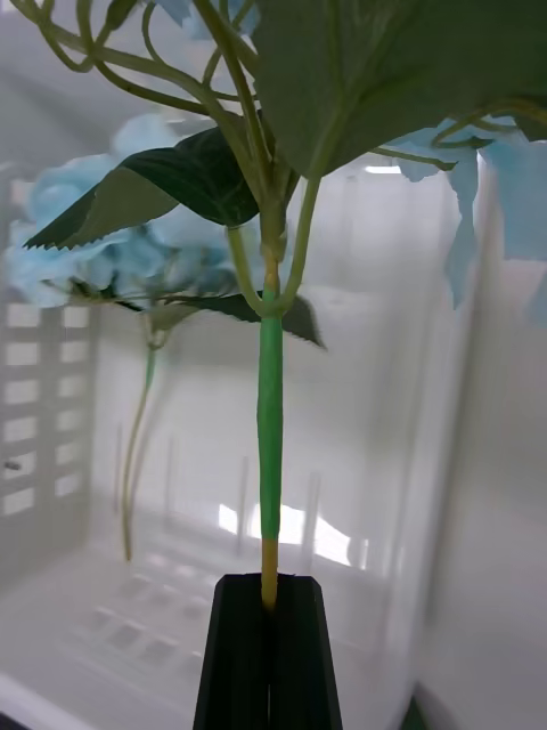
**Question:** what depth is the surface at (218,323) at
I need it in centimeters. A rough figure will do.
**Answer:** 31 cm or so.

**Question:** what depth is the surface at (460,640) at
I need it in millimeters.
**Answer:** Looks like 266 mm.

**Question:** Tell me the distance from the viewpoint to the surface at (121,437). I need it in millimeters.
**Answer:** Maybe 347 mm.

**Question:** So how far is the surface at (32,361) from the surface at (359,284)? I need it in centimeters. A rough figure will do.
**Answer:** 22 cm or so.

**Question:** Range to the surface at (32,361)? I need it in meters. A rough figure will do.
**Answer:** Roughly 0.30 m from the viewpoint.

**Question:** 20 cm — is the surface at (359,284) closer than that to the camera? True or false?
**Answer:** false

